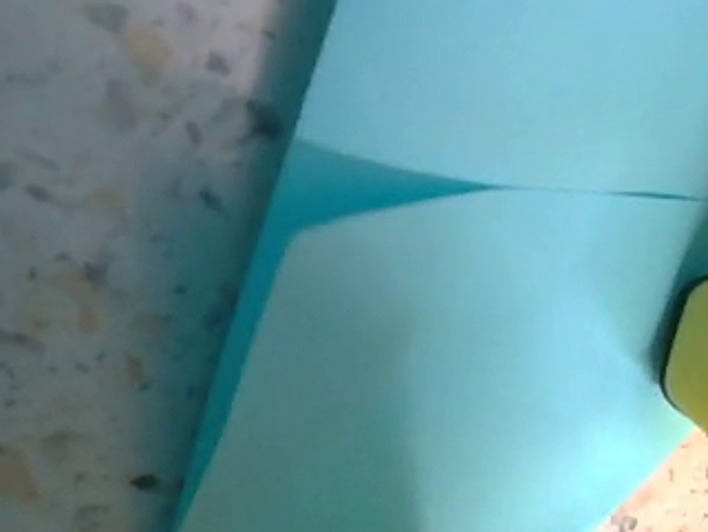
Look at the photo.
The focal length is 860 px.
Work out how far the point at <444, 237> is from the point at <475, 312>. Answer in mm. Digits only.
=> 9
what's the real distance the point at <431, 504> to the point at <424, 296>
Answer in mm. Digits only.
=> 22
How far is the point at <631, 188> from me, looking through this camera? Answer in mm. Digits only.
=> 87
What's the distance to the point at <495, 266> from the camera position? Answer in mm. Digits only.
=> 80
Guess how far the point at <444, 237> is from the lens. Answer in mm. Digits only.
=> 76
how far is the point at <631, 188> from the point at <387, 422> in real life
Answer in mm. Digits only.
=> 35
